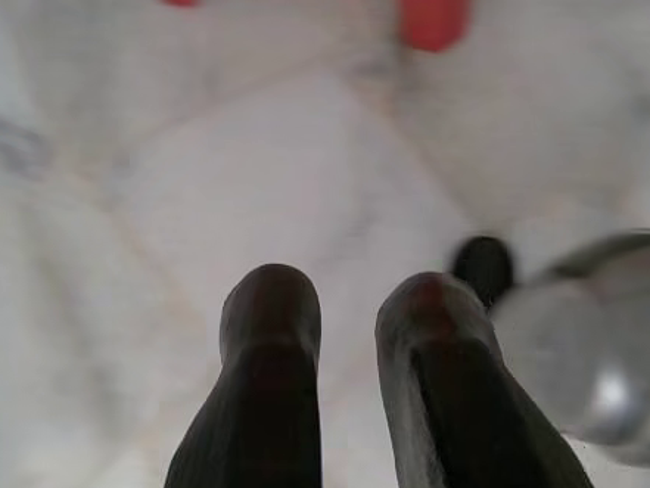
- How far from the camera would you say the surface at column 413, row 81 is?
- About 25.5 inches
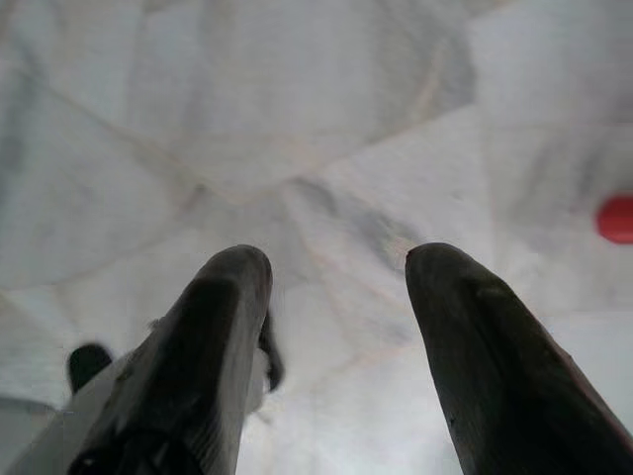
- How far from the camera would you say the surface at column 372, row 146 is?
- About 25.5 inches
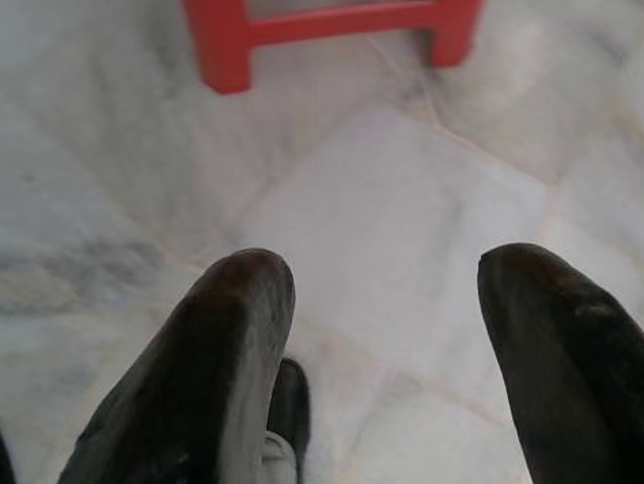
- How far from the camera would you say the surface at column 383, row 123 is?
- About 27.2 inches
